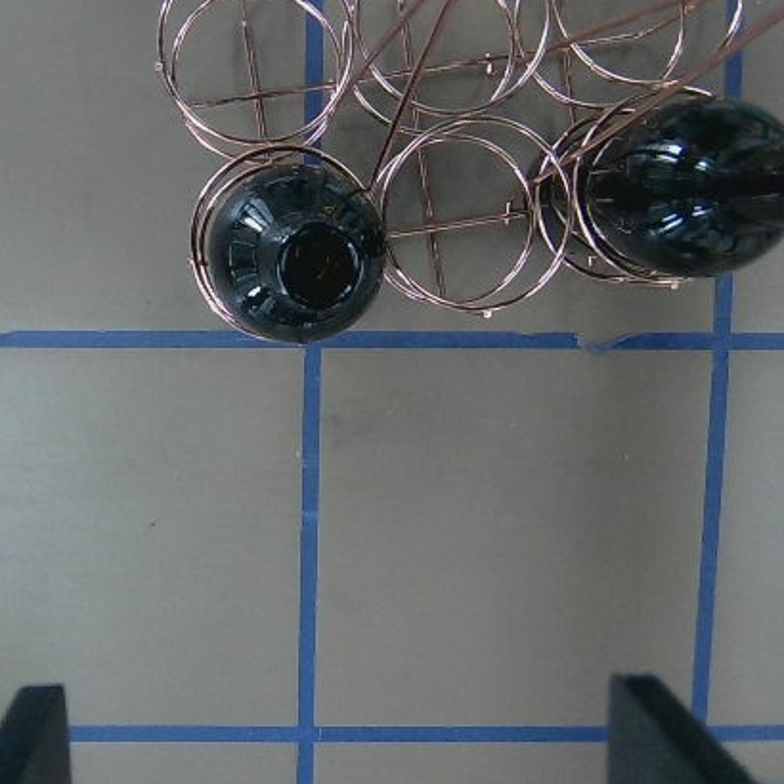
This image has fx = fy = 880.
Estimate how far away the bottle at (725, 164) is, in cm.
33.8
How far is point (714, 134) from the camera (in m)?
0.332
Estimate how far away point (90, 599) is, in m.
0.522
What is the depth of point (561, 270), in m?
0.505
